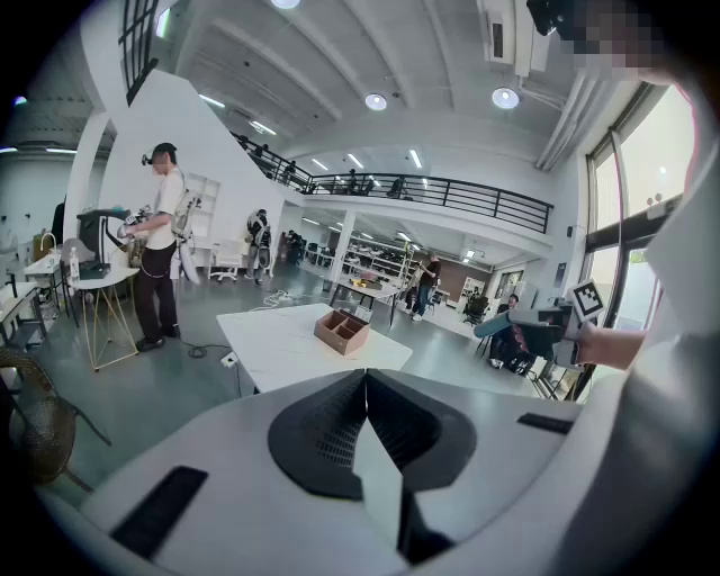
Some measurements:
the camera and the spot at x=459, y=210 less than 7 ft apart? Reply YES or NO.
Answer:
NO
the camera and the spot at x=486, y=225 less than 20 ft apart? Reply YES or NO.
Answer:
YES
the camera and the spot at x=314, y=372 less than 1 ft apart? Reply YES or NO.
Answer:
NO
